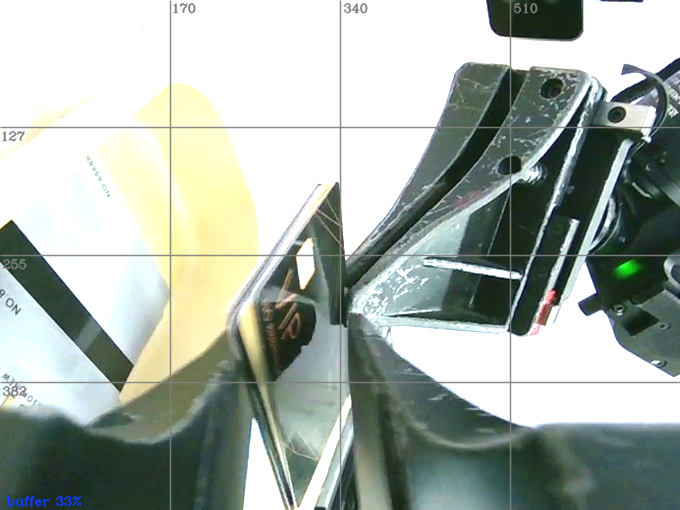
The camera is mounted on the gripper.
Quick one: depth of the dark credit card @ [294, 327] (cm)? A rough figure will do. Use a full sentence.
The dark credit card @ [294, 327] has a depth from the camera of 12 centimetres.

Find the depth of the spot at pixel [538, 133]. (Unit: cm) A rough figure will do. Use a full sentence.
The camera depth at the spot at pixel [538, 133] is 18 centimetres.

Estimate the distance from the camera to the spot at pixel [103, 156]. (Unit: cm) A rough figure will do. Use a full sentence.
The spot at pixel [103, 156] lies at roughly 19 centimetres from the camera.

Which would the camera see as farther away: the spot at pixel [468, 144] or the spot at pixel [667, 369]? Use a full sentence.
Of the spot at pixel [468, 144] and the spot at pixel [667, 369], the one with the larger depth is the spot at pixel [667, 369].

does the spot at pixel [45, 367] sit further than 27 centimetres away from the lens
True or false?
false

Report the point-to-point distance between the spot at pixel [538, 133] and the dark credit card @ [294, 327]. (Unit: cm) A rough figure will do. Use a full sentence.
Between the spot at pixel [538, 133] and the dark credit card @ [294, 327], the distance is 12 centimetres.

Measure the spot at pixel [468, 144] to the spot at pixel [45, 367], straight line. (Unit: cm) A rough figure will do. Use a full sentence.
The actual distance between the spot at pixel [468, 144] and the spot at pixel [45, 367] is close to 17 centimetres.

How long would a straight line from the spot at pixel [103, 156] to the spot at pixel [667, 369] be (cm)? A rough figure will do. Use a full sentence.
Measured in 3D, the distance from the spot at pixel [103, 156] to the spot at pixel [667, 369] is 31 centimetres.

